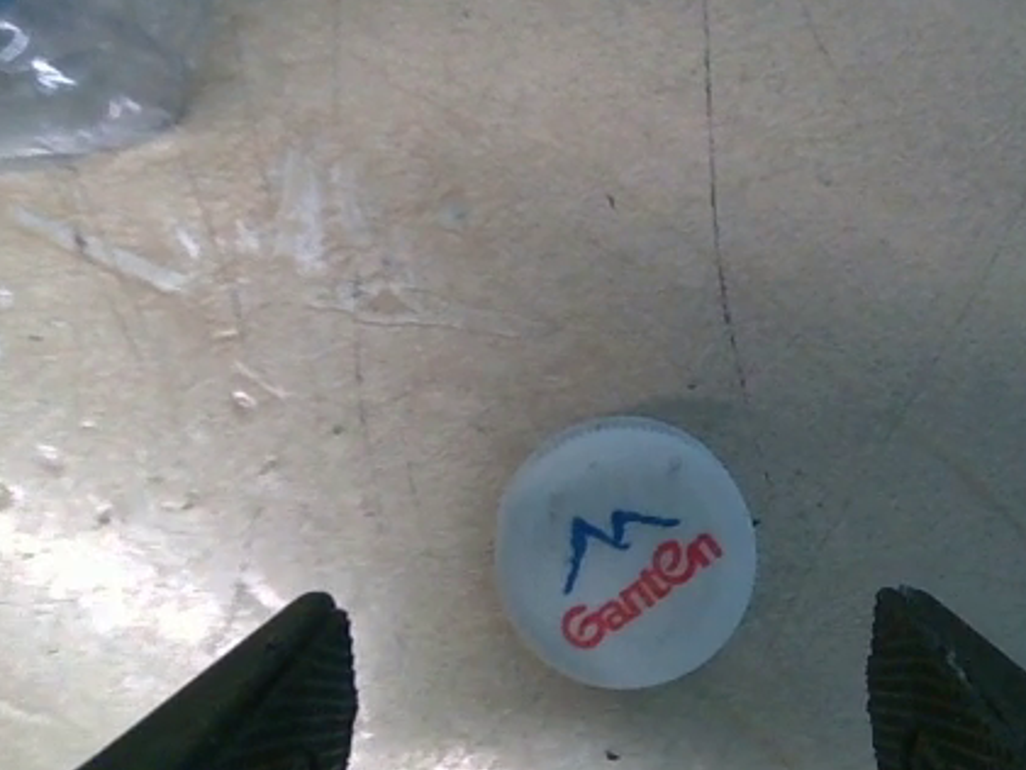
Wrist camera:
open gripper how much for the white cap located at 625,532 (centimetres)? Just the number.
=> 3.2
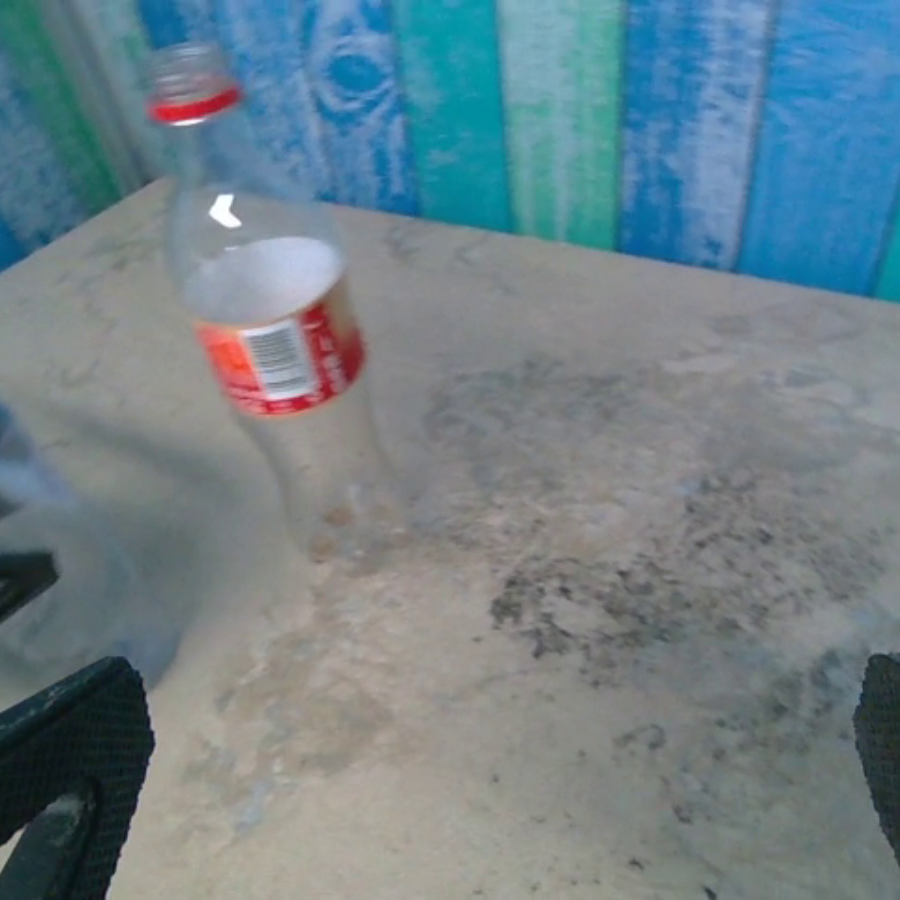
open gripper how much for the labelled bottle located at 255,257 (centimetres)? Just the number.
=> 5.9
